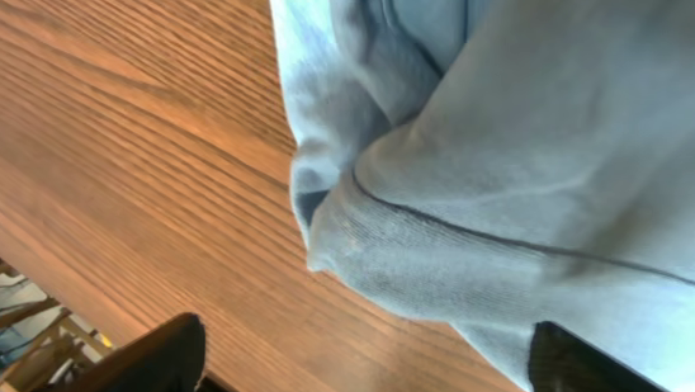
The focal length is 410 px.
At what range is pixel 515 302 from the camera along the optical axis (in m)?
0.133

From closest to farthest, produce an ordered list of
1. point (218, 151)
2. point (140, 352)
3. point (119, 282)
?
point (140, 352) → point (218, 151) → point (119, 282)

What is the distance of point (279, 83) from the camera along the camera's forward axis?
0.138 m

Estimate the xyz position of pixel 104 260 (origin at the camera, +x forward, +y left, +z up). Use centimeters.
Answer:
(27.3, 15.6, -4.2)

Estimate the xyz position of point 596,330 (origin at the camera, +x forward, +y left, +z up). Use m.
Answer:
(0.127, -0.079, -0.043)

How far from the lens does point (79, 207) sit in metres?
0.253

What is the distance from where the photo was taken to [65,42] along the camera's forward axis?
7.20 inches

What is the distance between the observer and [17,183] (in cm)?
28.0

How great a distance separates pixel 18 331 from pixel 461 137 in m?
2.323

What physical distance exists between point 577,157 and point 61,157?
255 mm

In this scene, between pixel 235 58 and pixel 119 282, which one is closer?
pixel 235 58

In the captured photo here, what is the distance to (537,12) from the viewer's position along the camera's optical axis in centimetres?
9.5

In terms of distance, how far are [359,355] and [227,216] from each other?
0.288 feet

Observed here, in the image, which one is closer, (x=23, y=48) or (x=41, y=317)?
(x=23, y=48)

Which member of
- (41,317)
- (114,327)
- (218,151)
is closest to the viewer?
(218,151)

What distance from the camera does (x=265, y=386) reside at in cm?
25.2

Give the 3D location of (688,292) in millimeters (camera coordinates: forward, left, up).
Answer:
(111, -96, -27)

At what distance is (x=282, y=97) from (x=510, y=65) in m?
0.074

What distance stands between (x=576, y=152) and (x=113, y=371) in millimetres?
112

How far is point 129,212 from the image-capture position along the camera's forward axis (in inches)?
8.95

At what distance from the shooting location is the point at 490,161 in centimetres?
11.1

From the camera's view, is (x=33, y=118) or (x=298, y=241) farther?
(x=33, y=118)
